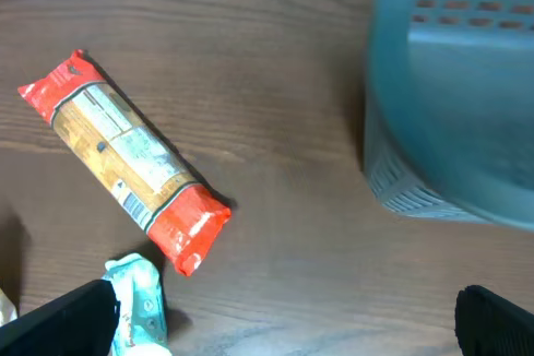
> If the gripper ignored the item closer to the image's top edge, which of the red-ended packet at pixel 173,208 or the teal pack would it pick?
the teal pack
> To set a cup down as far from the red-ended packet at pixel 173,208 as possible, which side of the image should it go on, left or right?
right
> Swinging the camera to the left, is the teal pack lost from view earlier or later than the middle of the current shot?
later
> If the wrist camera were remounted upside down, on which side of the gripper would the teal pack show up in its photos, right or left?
right
